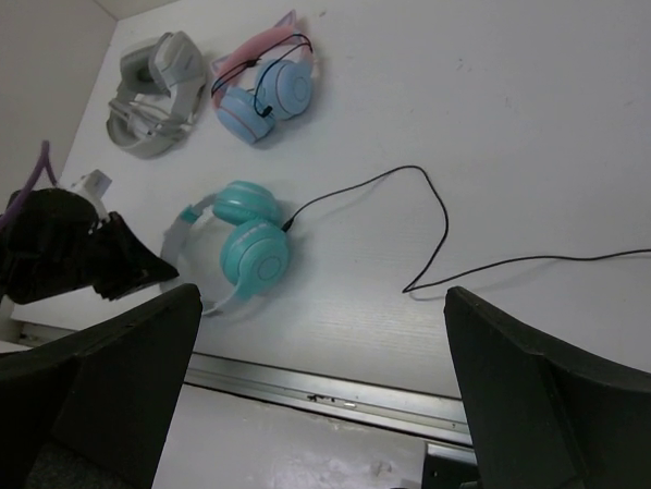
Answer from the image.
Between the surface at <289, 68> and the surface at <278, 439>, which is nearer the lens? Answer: The surface at <278, 439>
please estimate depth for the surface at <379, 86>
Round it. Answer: 59 centimetres
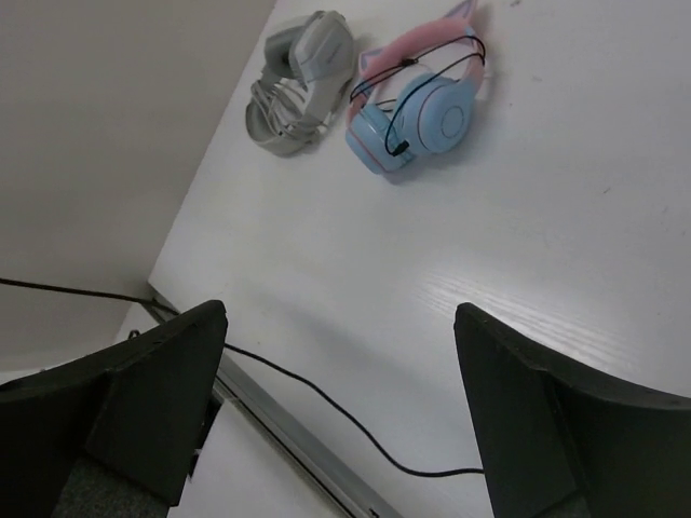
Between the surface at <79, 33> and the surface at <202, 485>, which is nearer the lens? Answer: The surface at <202, 485>
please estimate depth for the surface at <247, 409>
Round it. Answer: 56 centimetres
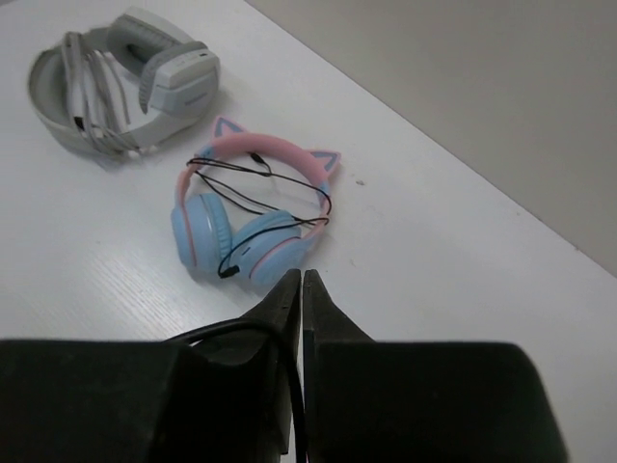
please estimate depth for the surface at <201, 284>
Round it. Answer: 42 centimetres
